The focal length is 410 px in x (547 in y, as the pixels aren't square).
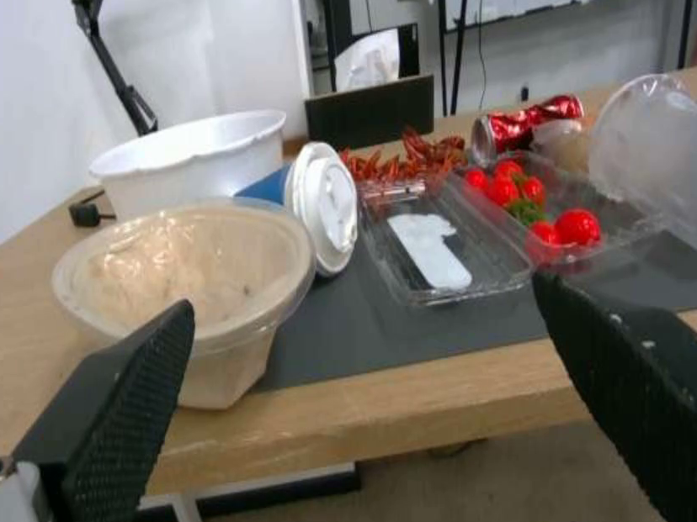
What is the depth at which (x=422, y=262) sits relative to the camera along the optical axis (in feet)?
1.057

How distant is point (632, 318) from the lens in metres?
0.087

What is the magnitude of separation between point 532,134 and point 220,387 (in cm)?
41.0

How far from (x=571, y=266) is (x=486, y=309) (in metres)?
0.068

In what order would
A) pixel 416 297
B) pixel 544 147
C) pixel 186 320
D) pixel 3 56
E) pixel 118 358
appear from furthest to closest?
pixel 3 56, pixel 544 147, pixel 416 297, pixel 186 320, pixel 118 358

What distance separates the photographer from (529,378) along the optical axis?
22.9cm

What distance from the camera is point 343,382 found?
0.244 metres

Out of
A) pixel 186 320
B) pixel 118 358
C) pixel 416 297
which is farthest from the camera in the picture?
pixel 416 297

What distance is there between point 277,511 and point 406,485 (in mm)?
338

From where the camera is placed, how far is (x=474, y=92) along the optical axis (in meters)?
2.827

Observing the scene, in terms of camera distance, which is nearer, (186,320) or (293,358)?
(186,320)

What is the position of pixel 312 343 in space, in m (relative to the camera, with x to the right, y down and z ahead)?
(-0.023, 0.042, 0.278)

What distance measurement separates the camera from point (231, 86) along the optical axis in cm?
74.0

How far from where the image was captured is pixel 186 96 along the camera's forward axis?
0.753 m

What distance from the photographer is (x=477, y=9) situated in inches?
94.51

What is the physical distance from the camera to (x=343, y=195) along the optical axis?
34.6 cm

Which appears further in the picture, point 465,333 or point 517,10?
point 517,10

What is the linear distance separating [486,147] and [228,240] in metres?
0.322

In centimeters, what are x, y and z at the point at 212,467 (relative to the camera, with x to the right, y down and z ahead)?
(-7.3, 8.4, 22.0)

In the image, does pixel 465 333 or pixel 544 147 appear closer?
pixel 465 333

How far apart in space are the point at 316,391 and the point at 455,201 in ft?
0.685

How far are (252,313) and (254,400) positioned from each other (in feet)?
0.228

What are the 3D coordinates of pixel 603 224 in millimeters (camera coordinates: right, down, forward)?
(200, -22, 332)
